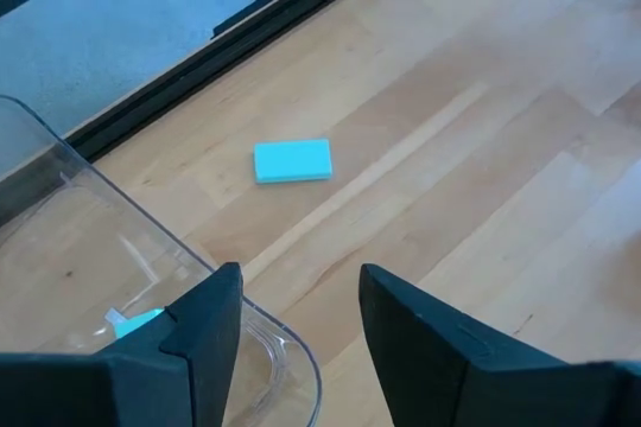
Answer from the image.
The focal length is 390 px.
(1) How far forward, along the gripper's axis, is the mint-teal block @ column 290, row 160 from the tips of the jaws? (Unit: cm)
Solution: 21.4 cm
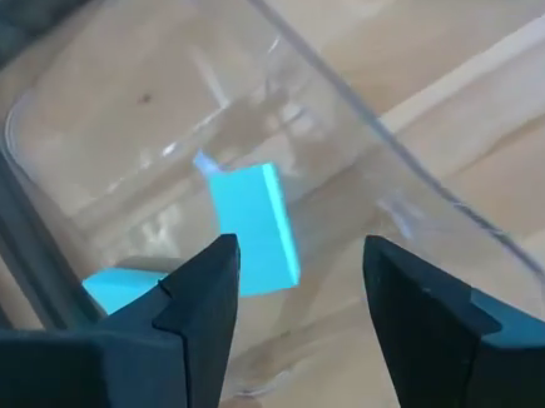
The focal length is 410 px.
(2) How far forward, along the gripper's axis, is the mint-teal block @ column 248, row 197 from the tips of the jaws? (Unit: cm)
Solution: 9.2 cm
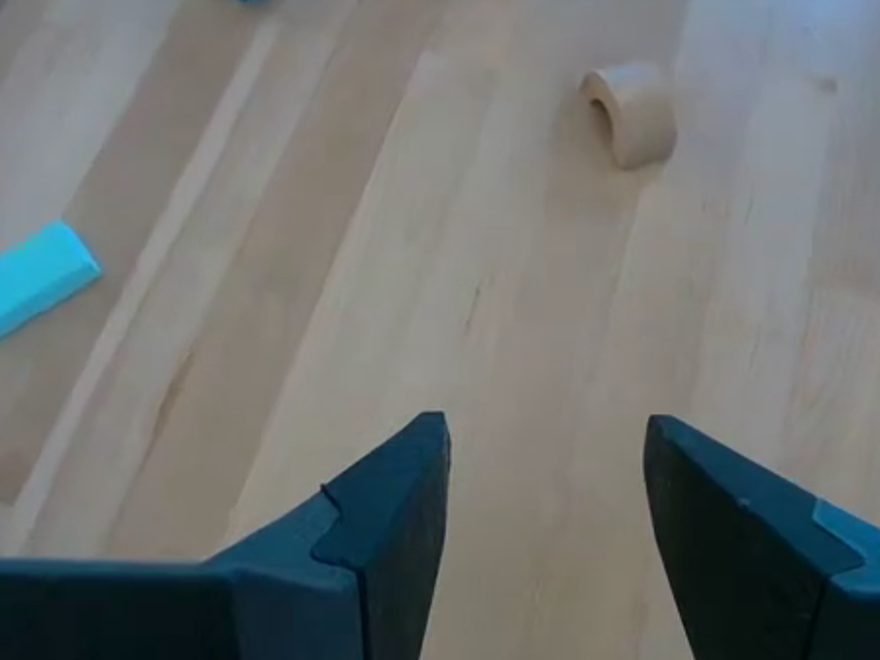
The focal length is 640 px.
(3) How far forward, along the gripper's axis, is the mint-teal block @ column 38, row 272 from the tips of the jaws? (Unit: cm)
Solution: 19.7 cm
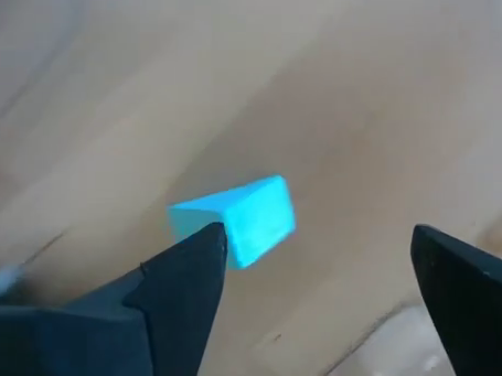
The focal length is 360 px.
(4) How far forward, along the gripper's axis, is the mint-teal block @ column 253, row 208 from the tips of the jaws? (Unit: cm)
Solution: 4.4 cm
